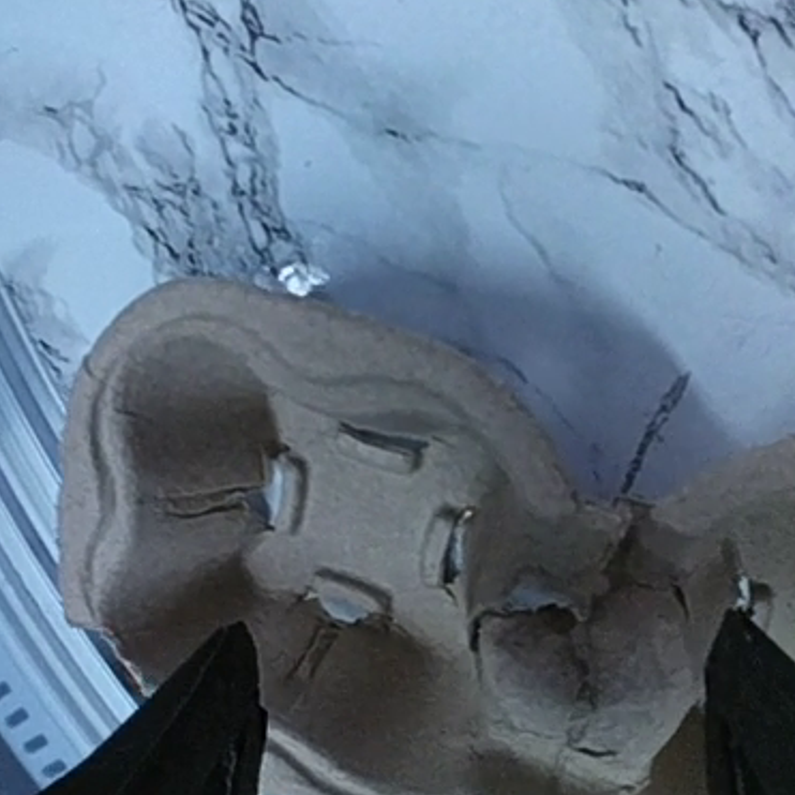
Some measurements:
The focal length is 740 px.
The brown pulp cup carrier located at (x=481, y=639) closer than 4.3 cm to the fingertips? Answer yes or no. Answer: Yes
